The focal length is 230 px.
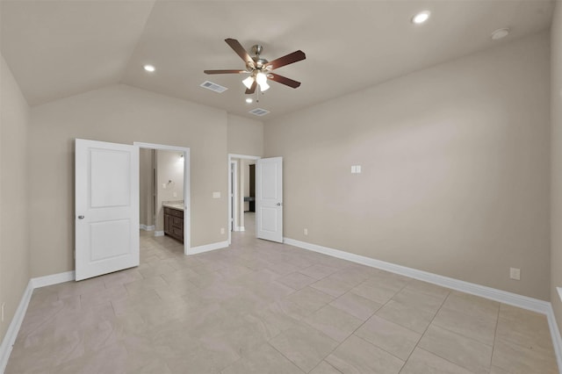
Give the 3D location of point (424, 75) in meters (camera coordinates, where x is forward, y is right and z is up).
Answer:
(3.33, 2.11, 1.64)

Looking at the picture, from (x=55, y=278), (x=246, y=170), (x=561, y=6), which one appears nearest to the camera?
(x=561, y=6)

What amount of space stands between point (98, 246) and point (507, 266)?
5.54 metres

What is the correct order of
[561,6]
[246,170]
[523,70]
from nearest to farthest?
1. [561,6]
2. [523,70]
3. [246,170]

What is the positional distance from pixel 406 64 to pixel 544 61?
4.55 feet

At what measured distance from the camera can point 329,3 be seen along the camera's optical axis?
212cm

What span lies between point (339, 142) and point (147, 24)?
3.35 m

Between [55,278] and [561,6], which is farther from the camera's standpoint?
[55,278]

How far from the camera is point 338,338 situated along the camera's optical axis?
81.3 inches

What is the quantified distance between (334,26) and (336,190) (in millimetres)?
2740

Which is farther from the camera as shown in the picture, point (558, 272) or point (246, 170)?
point (246, 170)

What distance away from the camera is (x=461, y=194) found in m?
3.02

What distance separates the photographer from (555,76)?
86.1 inches

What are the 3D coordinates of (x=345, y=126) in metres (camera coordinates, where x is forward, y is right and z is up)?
(4.30, 1.23, 1.14)

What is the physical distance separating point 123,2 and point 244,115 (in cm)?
366

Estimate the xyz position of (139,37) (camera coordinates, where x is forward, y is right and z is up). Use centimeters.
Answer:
(251, -157, 166)

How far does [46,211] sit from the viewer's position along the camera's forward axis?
3.20 m

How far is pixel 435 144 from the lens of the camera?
10.6 feet

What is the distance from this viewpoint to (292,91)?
4.12 meters

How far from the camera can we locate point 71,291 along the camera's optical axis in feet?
9.77

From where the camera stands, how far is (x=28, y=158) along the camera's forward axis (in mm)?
3014

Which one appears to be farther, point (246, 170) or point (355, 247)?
point (246, 170)

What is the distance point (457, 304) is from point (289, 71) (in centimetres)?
373
